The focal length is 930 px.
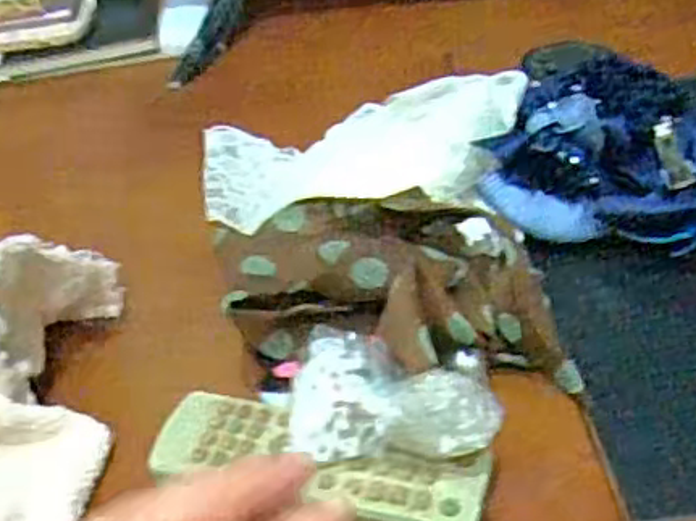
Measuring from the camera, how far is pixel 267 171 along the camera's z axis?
1.659 feet

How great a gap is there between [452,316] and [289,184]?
6.92 inches

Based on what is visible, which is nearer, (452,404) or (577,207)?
(452,404)

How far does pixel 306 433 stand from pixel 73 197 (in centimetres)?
41.9

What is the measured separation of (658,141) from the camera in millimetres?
459

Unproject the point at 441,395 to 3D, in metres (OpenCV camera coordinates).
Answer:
(0.032, 0.046, 0.312)

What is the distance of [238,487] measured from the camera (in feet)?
0.802

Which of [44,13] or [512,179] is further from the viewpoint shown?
[44,13]

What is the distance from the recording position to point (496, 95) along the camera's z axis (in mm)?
468

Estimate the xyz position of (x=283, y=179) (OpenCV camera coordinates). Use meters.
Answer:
(-0.035, -0.044, 0.499)

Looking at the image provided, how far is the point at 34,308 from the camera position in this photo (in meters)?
0.383

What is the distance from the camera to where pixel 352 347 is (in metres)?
0.344

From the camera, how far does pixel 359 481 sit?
1.057ft

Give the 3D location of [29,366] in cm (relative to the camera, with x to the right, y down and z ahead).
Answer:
(-13.0, 4.4, 38.0)

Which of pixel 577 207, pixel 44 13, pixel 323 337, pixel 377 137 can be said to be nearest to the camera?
pixel 323 337

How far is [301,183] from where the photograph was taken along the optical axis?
1.612ft

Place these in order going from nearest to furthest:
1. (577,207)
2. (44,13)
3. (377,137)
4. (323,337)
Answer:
(323,337) → (577,207) → (377,137) → (44,13)

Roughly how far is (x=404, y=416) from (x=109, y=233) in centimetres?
44.0

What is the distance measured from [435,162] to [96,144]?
32.4 centimetres

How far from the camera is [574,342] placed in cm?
43.9

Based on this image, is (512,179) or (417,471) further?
(512,179)

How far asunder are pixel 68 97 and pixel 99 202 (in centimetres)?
8.0

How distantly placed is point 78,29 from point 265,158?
0.254m
